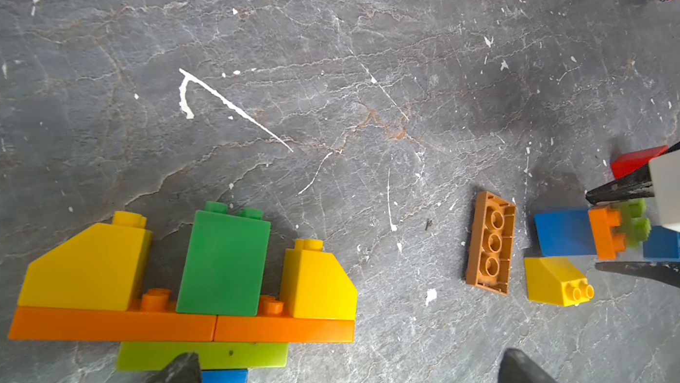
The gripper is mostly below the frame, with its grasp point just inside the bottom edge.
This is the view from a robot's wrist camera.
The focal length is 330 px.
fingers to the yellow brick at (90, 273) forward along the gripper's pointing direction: 28 millimetres
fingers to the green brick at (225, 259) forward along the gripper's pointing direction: 46 millimetres
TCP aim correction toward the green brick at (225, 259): 51 millimetres left, 3 millimetres up
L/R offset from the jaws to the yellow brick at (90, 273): 91 millimetres left
